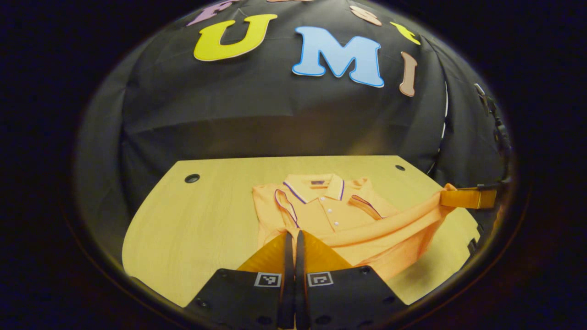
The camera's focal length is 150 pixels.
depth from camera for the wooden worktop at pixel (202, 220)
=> About 27.2cm.
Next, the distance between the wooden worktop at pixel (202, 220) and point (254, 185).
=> About 19.2cm.
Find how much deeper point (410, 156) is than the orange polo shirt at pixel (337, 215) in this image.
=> About 40.9cm.
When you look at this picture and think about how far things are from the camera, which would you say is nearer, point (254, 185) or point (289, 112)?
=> Point (254, 185).
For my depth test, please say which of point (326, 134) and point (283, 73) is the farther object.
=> Point (326, 134).
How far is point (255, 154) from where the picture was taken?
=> About 58.1cm.
